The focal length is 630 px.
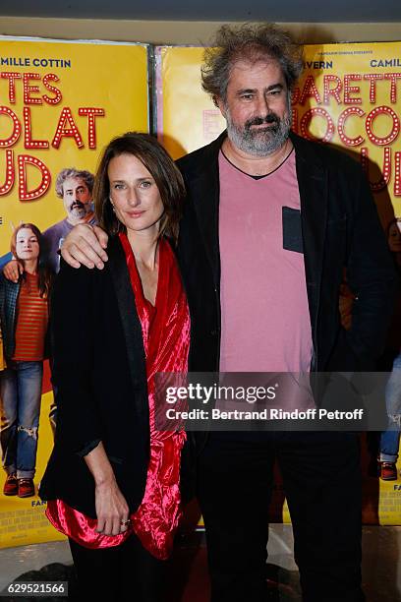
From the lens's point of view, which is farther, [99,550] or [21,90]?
[21,90]

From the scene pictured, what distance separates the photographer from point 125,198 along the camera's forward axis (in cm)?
152

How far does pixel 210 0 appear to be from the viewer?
301 centimetres

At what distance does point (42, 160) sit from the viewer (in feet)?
8.11

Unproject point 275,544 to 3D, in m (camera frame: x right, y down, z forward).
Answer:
(0.31, 1.01, 2.62)

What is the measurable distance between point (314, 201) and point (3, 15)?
8.03ft

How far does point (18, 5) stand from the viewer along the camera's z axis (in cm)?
316

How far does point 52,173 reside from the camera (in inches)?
98.0

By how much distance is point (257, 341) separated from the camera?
5.63ft

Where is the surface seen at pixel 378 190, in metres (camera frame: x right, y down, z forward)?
(0.74, -0.46, 2.61)

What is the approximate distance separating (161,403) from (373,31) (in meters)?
2.80

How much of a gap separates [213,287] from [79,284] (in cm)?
41

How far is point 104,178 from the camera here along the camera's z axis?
5.13 ft

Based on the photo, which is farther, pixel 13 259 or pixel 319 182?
pixel 13 259

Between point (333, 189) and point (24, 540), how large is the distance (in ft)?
6.28

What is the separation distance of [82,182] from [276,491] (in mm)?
1567

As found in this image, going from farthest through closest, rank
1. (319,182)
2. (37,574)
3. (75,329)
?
(37,574)
(319,182)
(75,329)

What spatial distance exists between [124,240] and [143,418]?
0.43 metres

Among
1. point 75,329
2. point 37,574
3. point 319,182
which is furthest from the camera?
point 37,574

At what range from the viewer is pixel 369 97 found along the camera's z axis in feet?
8.39

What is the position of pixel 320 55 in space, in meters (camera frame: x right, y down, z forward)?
(0.49, -0.99, 2.55)

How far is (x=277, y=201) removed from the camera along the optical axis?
68.7 inches

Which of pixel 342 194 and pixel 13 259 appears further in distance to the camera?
pixel 13 259
